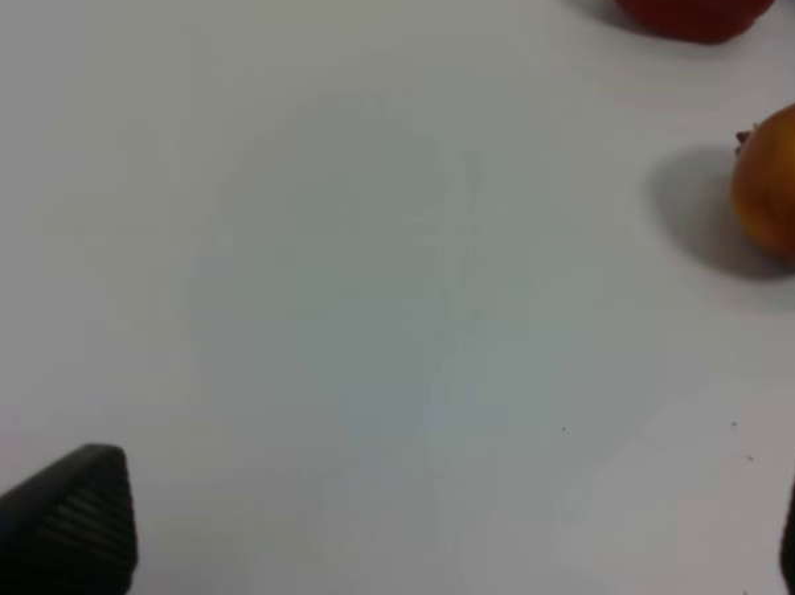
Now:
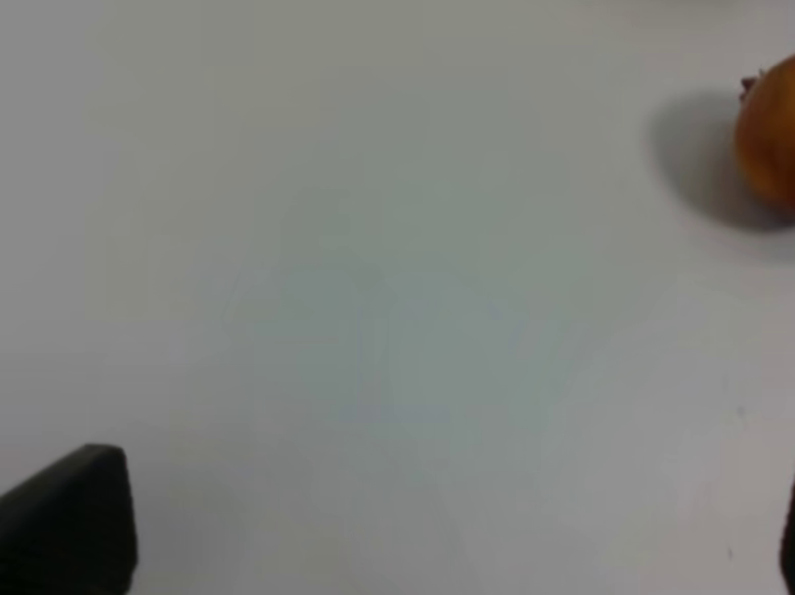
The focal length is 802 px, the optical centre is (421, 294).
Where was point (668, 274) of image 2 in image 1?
[670, 320]
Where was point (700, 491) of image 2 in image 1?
[707, 535]
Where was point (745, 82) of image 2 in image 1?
[740, 136]
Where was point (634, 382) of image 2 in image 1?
[638, 425]
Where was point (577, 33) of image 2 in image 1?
[577, 93]
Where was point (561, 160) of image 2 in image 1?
[562, 211]
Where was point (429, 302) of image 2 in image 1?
[433, 345]
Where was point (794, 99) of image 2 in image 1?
[787, 149]
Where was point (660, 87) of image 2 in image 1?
[658, 143]
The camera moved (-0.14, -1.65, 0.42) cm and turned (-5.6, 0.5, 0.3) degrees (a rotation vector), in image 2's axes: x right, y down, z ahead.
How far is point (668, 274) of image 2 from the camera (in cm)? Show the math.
In image 1: (670, 320)
Lens distortion: small
With the camera's turn undone = (670, 320) rotated by (5.6, -0.5, -0.3) degrees = (663, 240)
Shift in y = 240 - 274 = -34 px
Pixels from centre = 240 - 294 = -54 px
Depth = (focal length · move down - pixels from centre · move ahead) / shift = (802 · (-1.65) - (-54) · 0.42) / (-34) = (-1323.3 - (-22.68)) / (-34) = -1300.62 / (-34) = 38.3 cm
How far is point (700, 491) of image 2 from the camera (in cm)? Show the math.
In image 1: (707, 535)
Lens distortion: small
With the camera's turn undone = (707, 535) rotated by (5.6, -0.5, -0.3) degrees = (693, 450)
Shift in y = 450 - 491 = -41 px
Pixels from centre = 450 - 294 = 156 px
Depth = (focal length · move down - pixels from centre · move ahead) / shift = (802 · (-1.65) - 156 · 0.42) / (-41) = (-1323.3 - 65.52) / (-41) = -1388.82 / (-41) = 33.9 cm
